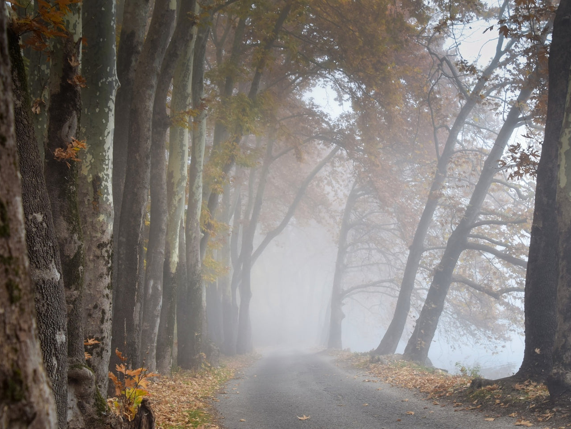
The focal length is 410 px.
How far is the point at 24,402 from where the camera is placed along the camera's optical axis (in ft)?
4.67

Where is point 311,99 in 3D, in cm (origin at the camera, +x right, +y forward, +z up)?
(125, 1953, 550)

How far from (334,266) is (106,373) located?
4137 centimetres

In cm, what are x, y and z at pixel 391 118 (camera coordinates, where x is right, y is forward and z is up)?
(363, 1400, 330)

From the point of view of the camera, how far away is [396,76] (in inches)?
501

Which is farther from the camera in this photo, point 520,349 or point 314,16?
point 520,349

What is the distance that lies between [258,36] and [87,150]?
28.5ft

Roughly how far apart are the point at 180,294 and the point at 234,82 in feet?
20.8

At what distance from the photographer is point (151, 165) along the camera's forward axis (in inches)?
324

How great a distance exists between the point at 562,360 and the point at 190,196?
8.83m

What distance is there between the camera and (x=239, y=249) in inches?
1505

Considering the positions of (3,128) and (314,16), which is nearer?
(3,128)

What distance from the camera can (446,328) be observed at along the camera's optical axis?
2168 cm

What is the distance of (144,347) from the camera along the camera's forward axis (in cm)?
837

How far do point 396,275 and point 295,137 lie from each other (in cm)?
1059

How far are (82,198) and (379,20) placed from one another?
31.9 feet

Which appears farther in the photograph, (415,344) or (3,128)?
(415,344)

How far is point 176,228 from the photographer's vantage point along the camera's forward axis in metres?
9.77

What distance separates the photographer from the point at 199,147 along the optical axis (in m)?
11.1

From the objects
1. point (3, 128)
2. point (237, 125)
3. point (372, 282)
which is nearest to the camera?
point (3, 128)

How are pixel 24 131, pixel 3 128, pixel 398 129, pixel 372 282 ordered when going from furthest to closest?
pixel 372 282 → pixel 398 129 → pixel 24 131 → pixel 3 128

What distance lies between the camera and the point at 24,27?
3064 millimetres

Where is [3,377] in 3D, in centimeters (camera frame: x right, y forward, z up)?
(-95, 138, -55)
